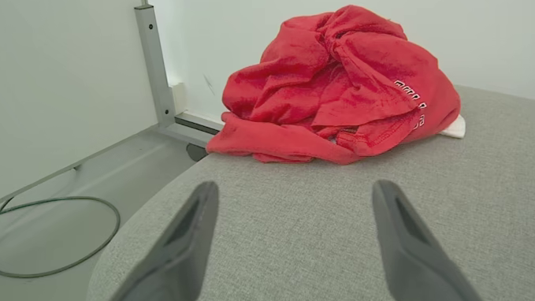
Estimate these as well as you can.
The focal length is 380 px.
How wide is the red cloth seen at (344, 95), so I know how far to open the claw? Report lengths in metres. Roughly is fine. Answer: 0.22 metres.
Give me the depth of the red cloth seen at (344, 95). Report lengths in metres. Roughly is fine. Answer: 0.38 metres.
